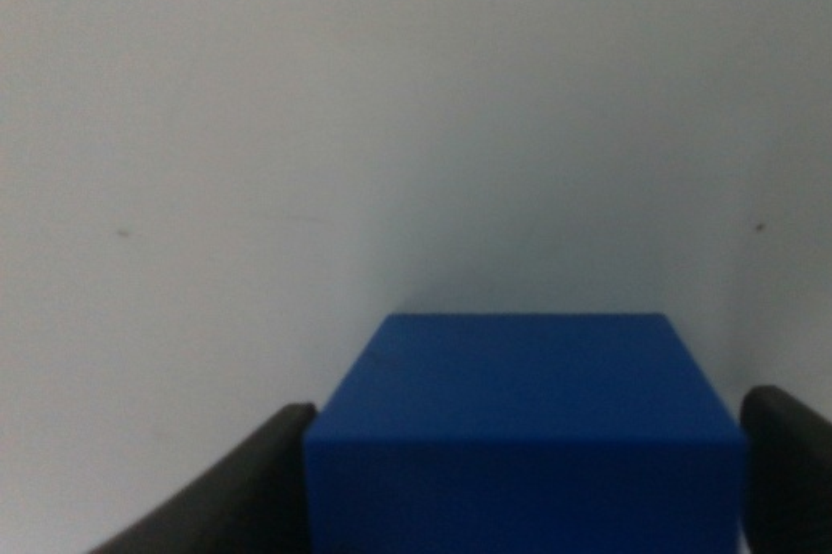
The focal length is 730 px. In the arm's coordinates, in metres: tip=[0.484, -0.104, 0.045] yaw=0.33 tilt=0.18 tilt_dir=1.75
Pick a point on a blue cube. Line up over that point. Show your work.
Blue cube: at (519, 434)
Going straight down, the gripper lands at: (537, 454)
Error right in the image ≈ -0.003 m
Error up in the image ≈ 0.015 m
Image right, in the arm's axes = (cos(yaw), sin(yaw)) = (cos(0.33), sin(0.33)) = (0.946, 0.324)
Image up, in the arm's axes = (-sin(yaw), cos(yaw)) = (-0.324, 0.946)
Move = error right * image right + error up * image up = -0.003 * (0.946, 0.324) + 0.015 * (-0.324, 0.946) = (-0.008, 0.013) m
New position = tip + move = (0.484, -0.104) + (-0.008, 0.013) = (0.476, -0.091) m
Distance to move = sqrt((-0.008)^2 + 0.013^2) = 0.015 m
Lined up before the move (within 0.02 m)? 0.015 < 0.02, so yes
